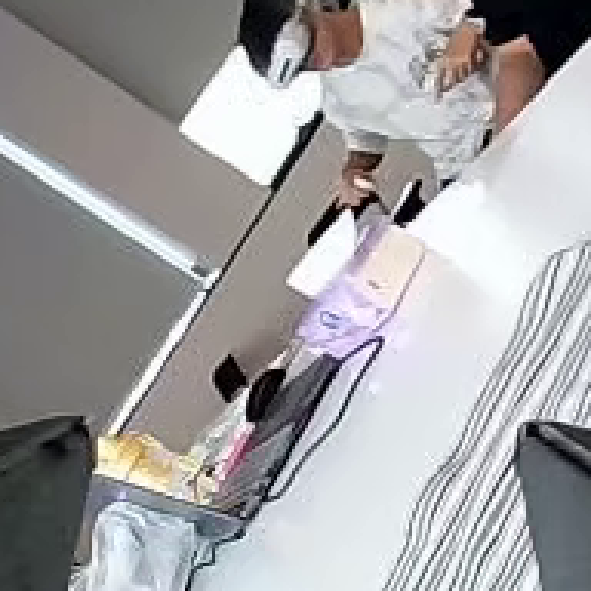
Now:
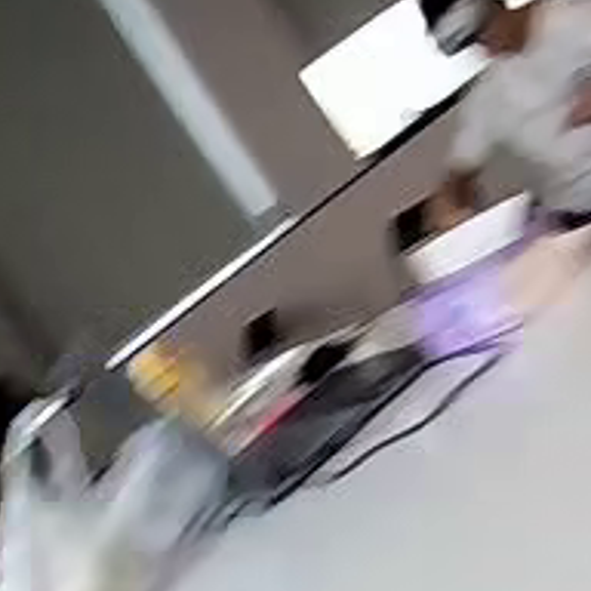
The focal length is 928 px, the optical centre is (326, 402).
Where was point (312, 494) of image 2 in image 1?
[271, 509]
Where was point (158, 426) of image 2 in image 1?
[111, 495]
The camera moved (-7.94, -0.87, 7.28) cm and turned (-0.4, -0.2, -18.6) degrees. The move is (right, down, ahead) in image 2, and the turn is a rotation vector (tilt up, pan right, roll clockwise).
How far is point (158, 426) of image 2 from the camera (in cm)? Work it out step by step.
In image 1: (111, 495)
Lens distortion: small
With the camera's turn undone = (111, 495) rotated by (0.4, 0.2, 18.6) degrees = (97, 416)
Shift in x = 97 − 158 = -61 px
Pixels from centre = 97 − 326 = -229 px
Depth = (focal length × move right − pixels from centre × move ahead) ÷ shift = (928 × (-7.94) − (-229) × 7.28) ÷ (-61) = (-7368.32 − (-1667.12)) ÷ (-61) = -5701.2 ÷ (-61) = 93.5 cm
